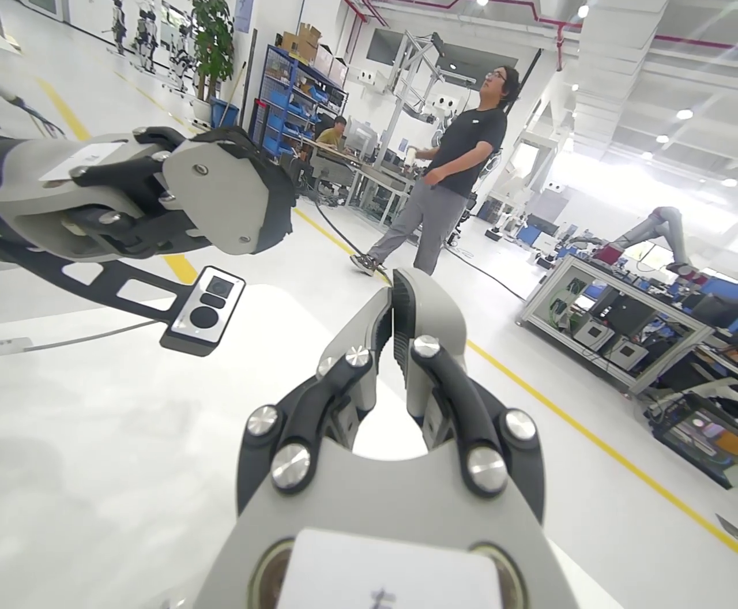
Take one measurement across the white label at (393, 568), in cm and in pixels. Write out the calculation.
Actual size: about 3.3 cm
Edges: (287, 568), (495, 568)
Apparent size = 495 - 287 = 208 px
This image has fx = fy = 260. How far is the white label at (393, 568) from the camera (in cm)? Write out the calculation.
Distance from the camera = focal length * actual size / apparent size = 260 * 3.3 / 208 = 4.1 cm
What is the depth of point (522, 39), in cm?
493.0
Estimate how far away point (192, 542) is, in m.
0.224
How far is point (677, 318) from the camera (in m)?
2.399
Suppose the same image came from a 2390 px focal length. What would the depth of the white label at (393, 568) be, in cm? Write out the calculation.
Distance from the camera = focal length * actual size / apparent size = 2390 * 3.3 / 208 = 37.9 cm
